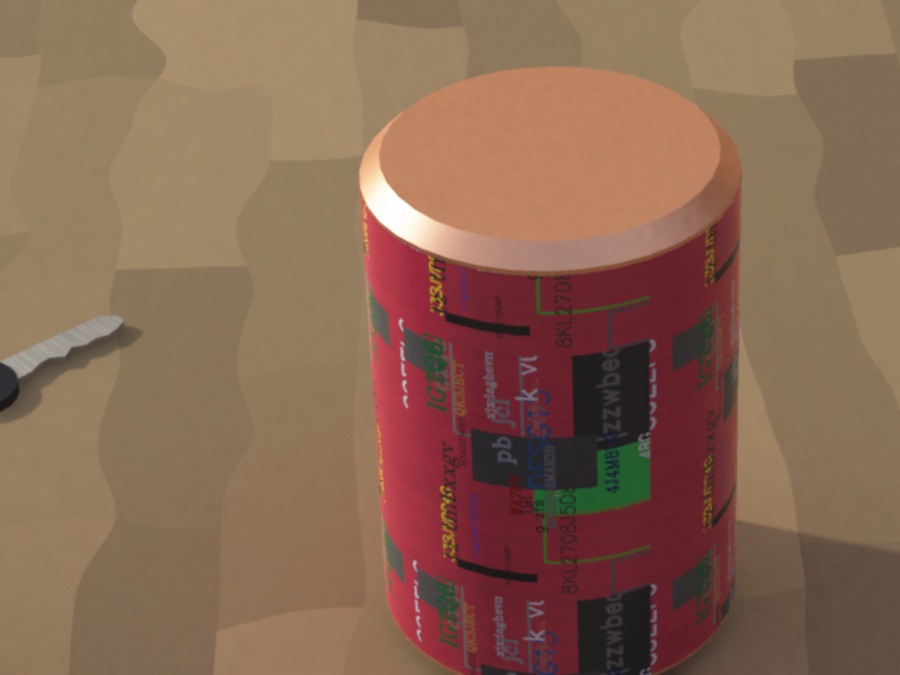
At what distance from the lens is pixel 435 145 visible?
0.605m

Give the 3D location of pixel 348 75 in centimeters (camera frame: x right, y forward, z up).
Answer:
(-2.8, 85.5, 7.2)

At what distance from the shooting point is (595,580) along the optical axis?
0.615 meters

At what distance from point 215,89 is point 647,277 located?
0.970 feet

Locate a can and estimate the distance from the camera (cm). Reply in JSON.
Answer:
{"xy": [555, 371], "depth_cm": 58.6}

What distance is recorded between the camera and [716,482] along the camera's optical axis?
2.041 feet

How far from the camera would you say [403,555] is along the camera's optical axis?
63.4cm

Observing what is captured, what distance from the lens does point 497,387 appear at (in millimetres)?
590

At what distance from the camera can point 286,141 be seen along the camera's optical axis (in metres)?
0.827

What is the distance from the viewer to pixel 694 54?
33.73 inches

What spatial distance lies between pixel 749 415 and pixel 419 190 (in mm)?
152

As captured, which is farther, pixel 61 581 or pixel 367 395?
pixel 367 395

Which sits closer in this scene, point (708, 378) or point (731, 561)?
point (708, 378)

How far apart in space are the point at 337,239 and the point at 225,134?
63mm

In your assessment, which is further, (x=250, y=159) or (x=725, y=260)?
(x=250, y=159)

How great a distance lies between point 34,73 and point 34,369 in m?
0.149

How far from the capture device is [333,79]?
2.799 feet

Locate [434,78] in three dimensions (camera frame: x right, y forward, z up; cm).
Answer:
(-0.4, 85.1, 7.1)
